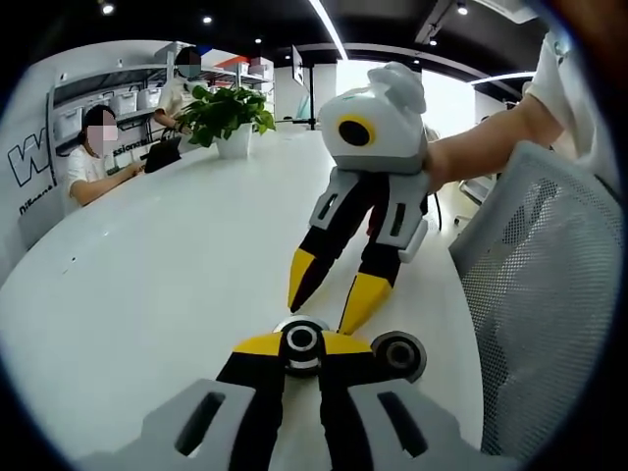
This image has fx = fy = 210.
Is the surface at 417,254 less than 0.15 meters out from the lens? Return a boolean. false
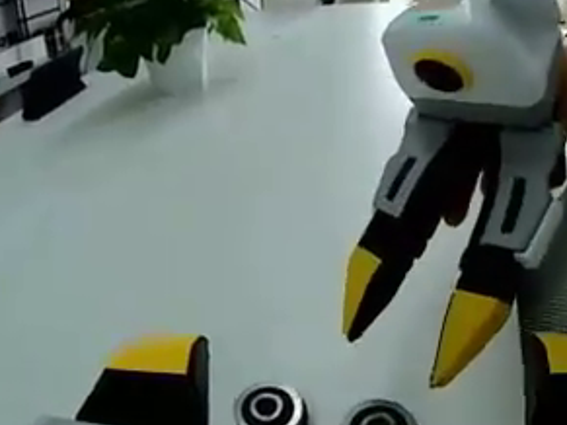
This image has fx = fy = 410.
Is the surface at 139,312 less than 0.2 meters out from the lens? Return a boolean. false
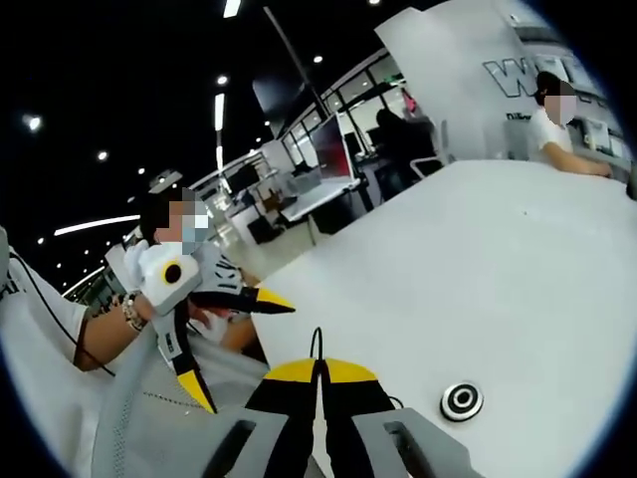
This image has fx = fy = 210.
Is the surface at 402,247 less than 0.8 meters out from the lens? Return a boolean. true
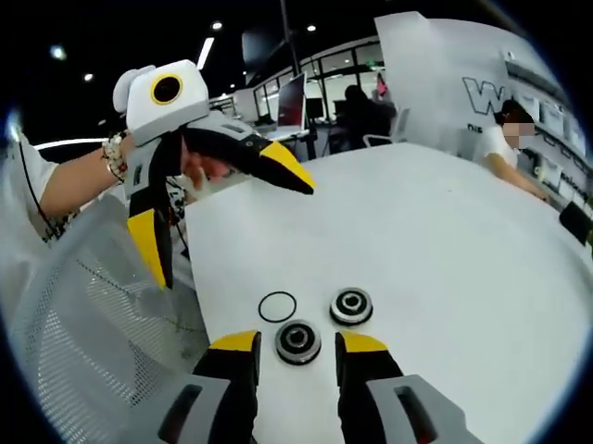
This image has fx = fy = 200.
Is the surface at 212,261 less than 0.5 meters out from the lens? Return a boolean. true
